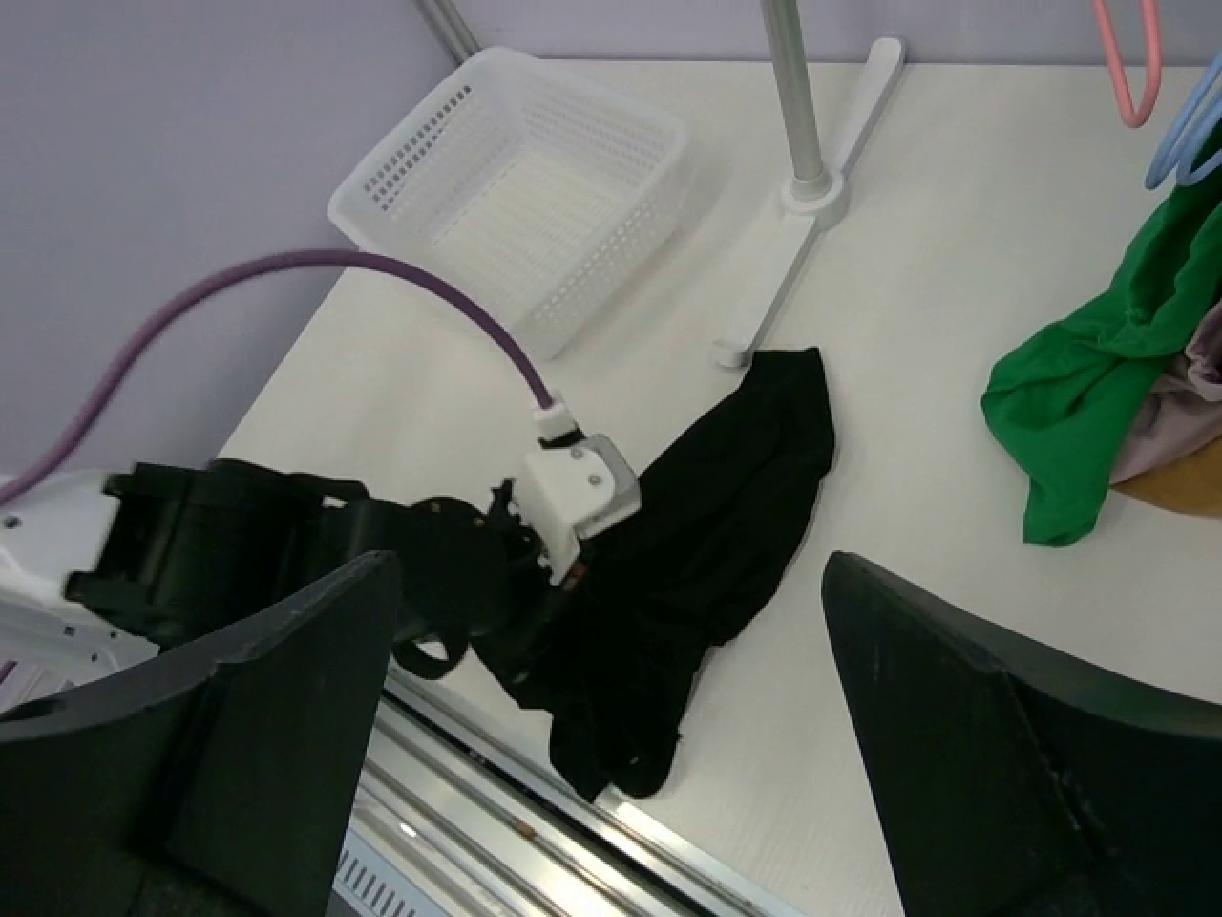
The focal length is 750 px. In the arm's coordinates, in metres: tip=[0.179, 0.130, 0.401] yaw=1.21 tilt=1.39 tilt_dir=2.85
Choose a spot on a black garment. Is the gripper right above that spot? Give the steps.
Black garment: pixel (680, 574)
Spot straight below the gripper: (853, 777)
Error right in the image ≈ -0.098 m
Error up in the image ≈ 0.140 m
Image right, in the arm's axes = (cos(yaw), sin(yaw)) = (cos(1.21), sin(1.21)) = (0.353, 0.936)
Image up, in the arm's axes = (-sin(yaw), cos(yaw)) = (-0.936, 0.353)
Move = error right × image right + error up × image up = -0.098 × (0.353, 0.936) + 0.140 × (-0.936, 0.353) = (-0.166, -0.042) m
Goal = tip + move = (0.179, 0.130) + (-0.166, -0.042) = (0.013, 0.088) m
Length of the move = √((-0.166)² + (-0.042)²) = 0.171 m
Lined up (within 0.02 m)? 0.171 ≥ 0.02, so no
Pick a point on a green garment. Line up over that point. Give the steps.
Green garment: pixel (1062, 400)
Spot straight below the gripper: (853, 777)
Error right in the image ≈ 0.169 m
Error up in the image ≈ 0.212 m
Image right, in the arm's axes = (cos(yaw), sin(yaw)) = (cos(1.21), sin(1.21)) = (0.353, 0.936)
Image up, in the arm's axes = (-sin(yaw), cos(yaw)) = (-0.936, 0.353)
Move = error right × image right + error up × image up = 0.169 × (0.353, 0.936) + 0.212 × (-0.936, 0.353) = (-0.139, 0.233) m
Goal = tip + move = (0.179, 0.130) + (-0.139, 0.233) = (0.040, 0.363) m
Length of the move = √((-0.139)² + 0.233²) = 0.271 m
Lined up before the move (within 0.02 m)? 0.271 ≥ 0.02, so no
